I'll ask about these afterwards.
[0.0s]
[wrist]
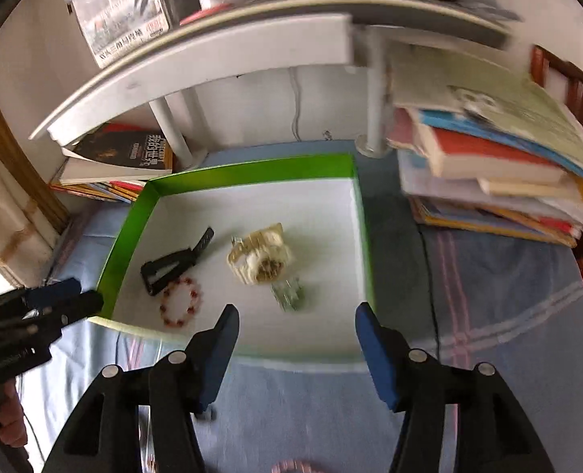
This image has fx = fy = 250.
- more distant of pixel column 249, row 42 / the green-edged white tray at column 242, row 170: the green-edged white tray at column 242, row 170
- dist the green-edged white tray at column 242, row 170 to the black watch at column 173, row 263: 13.7 cm
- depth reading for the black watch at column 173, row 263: 27.2 cm
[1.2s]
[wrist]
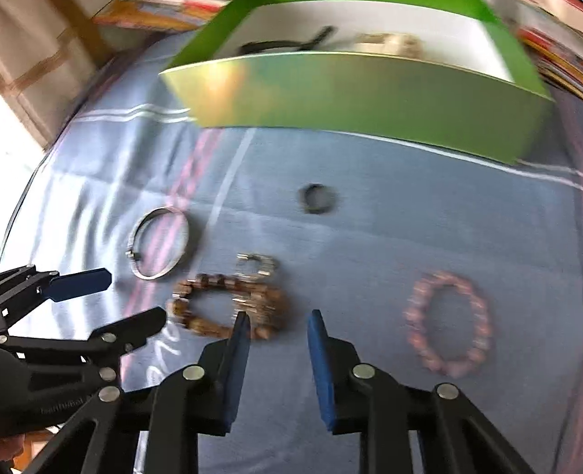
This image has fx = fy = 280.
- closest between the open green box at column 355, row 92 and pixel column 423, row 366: pixel column 423, row 366
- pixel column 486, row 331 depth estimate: 12.9 cm
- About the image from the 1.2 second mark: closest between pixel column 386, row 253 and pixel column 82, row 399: pixel column 82, row 399
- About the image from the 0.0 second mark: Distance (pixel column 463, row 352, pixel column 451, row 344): 1.7 cm
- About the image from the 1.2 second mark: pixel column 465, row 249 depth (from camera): 15.1 cm
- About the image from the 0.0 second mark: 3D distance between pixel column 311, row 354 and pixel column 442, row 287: 14.7 cm
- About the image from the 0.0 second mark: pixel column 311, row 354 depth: 20.2 cm
